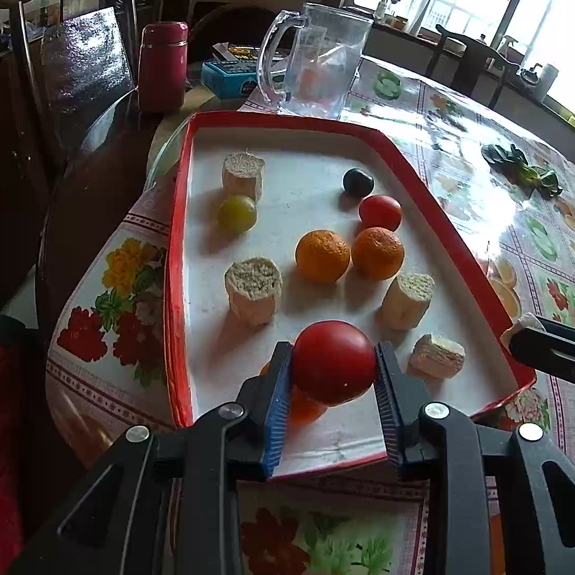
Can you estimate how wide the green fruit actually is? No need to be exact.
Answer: 3 cm
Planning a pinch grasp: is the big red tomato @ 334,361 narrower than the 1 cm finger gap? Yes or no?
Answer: no
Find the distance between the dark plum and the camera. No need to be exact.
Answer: 27 cm
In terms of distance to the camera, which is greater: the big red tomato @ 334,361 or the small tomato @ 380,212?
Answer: the small tomato
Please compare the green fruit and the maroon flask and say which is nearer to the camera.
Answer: the green fruit
